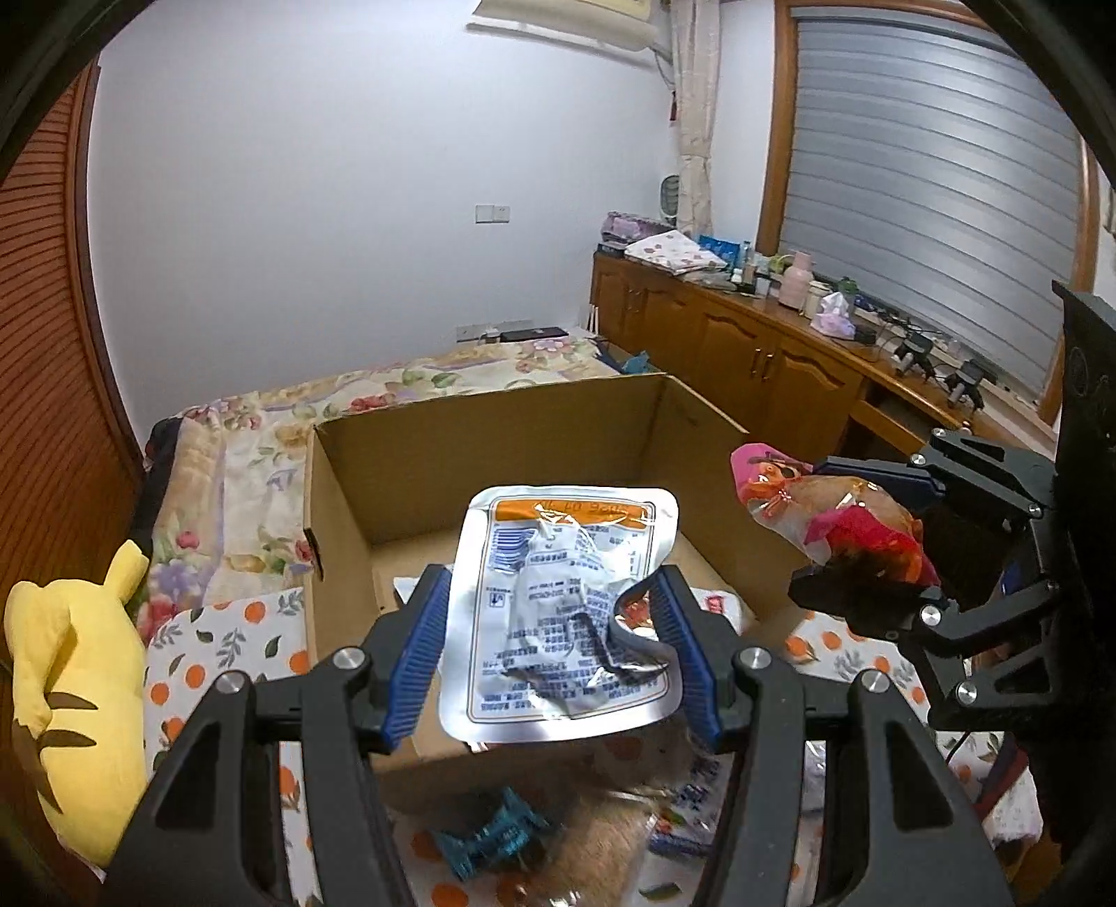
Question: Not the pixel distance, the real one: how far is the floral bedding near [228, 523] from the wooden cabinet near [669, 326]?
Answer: about 176.7 cm

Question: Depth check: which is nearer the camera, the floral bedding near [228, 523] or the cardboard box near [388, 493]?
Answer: the cardboard box

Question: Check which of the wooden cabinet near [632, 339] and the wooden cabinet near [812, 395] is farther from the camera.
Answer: the wooden cabinet near [632, 339]

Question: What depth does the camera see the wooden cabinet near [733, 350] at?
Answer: about 150.5 cm

